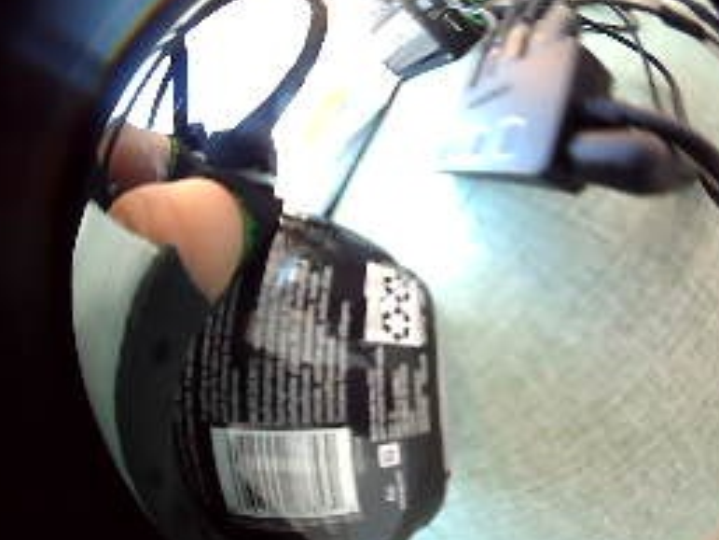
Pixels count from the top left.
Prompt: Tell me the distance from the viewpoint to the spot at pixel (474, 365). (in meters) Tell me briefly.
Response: Measured from the camera, the spot at pixel (474, 365) is 0.090 meters away.

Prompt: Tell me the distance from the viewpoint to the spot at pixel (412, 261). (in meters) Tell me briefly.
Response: Measured from the camera, the spot at pixel (412, 261) is 0.142 meters away.

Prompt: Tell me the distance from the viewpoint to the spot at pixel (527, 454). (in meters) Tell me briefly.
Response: Measured from the camera, the spot at pixel (527, 454) is 0.055 meters away.

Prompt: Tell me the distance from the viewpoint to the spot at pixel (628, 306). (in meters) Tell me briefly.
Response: Measured from the camera, the spot at pixel (628, 306) is 0.039 meters away.

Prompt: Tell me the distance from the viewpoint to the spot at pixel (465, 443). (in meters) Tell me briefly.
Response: Measured from the camera, the spot at pixel (465, 443) is 0.081 meters away.

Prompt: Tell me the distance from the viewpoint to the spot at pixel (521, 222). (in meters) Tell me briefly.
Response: Measured from the camera, the spot at pixel (521, 222) is 0.084 meters away.

